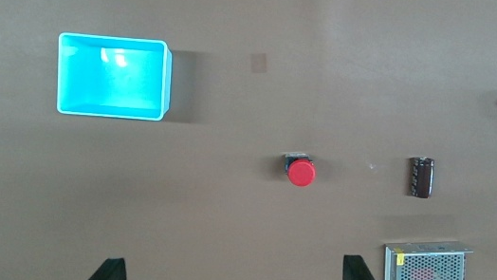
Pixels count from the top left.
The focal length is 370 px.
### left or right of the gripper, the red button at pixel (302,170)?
right

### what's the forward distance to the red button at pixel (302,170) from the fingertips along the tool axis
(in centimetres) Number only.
35.2

